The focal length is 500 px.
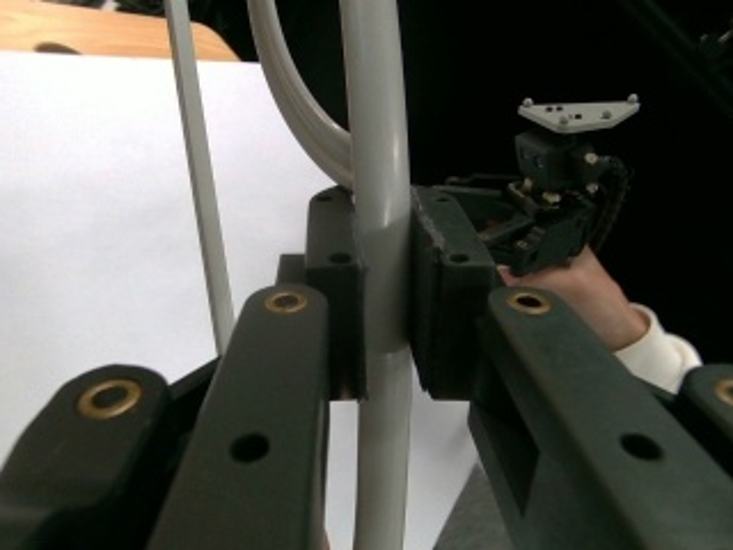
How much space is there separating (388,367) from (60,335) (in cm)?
25.3

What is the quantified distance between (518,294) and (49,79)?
1.481 ft

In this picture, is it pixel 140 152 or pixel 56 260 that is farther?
pixel 140 152

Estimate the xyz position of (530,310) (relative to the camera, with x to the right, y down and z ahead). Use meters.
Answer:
(0.025, 0.005, 0.077)

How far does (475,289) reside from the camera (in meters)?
0.085

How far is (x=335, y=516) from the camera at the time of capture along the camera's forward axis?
0.324 metres

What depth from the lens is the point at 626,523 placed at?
0.148ft

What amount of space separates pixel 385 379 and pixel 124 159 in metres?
0.370

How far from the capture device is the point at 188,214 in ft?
1.317

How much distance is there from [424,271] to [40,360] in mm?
259

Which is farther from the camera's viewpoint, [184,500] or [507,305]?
[507,305]

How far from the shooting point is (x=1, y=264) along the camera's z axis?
11.03 inches

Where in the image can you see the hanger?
(376, 173)

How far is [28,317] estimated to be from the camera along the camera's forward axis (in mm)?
272

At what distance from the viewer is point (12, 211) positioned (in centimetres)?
30.4

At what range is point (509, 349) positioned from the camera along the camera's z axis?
7.1 centimetres

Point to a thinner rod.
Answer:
(200, 182)

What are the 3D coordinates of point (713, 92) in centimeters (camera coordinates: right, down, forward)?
(66.1, -34.7, 96.2)

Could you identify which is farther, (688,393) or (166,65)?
(166,65)
